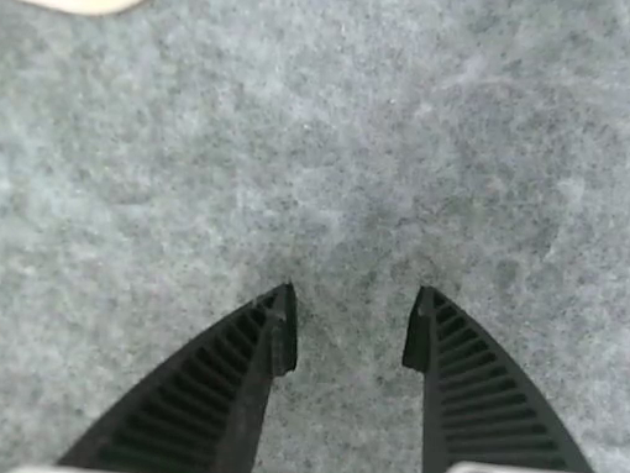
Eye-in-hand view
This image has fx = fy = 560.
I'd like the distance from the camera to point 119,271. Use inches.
The camera is 4.9 inches from point 119,271.
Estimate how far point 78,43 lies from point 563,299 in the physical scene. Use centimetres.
Estimated: 12.9 centimetres.
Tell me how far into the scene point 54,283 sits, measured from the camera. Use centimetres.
Estimated at 12.2 centimetres.
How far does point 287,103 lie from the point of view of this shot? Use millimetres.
Maybe 126 millimetres.
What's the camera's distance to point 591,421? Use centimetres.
About 14.7 centimetres.
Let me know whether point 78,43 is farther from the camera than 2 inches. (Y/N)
Y
